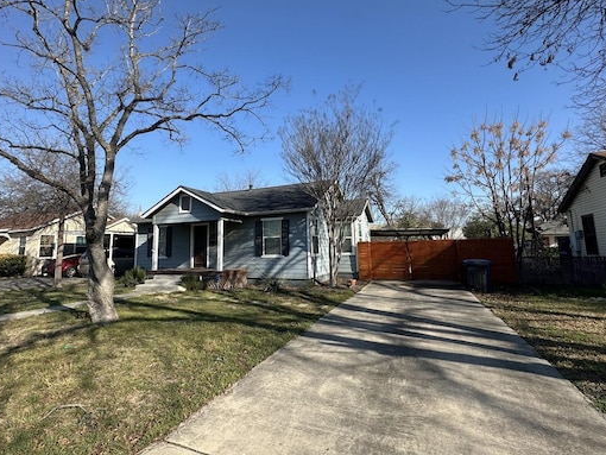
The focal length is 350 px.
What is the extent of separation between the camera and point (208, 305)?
9.65 m

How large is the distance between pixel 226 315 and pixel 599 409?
665 centimetres

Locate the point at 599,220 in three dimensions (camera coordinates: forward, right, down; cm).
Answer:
(1362, 1120, -31)

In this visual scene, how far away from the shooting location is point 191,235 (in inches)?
630

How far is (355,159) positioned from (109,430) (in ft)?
36.6

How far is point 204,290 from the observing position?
13.0m

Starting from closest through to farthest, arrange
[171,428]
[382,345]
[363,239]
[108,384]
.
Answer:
1. [171,428]
2. [108,384]
3. [382,345]
4. [363,239]

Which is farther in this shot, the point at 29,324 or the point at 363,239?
the point at 363,239

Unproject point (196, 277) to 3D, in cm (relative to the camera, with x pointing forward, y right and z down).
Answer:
(1339, -412, 189)

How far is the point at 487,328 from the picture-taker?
716cm

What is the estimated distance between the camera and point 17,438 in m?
3.12

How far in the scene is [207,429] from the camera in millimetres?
3322

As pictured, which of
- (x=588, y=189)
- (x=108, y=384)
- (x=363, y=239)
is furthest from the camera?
(x=363, y=239)

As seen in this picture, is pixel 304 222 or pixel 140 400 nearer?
pixel 140 400

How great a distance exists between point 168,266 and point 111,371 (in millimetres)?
12520

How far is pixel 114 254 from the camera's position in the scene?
22.0 m

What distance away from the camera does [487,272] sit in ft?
40.9

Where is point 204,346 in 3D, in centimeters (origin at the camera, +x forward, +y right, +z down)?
(583, -163, 195)

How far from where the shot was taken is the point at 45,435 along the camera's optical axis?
3.19m

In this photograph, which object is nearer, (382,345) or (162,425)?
(162,425)

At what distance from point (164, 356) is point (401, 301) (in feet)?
24.1

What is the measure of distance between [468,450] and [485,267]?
423 inches

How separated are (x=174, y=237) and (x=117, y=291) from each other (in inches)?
173
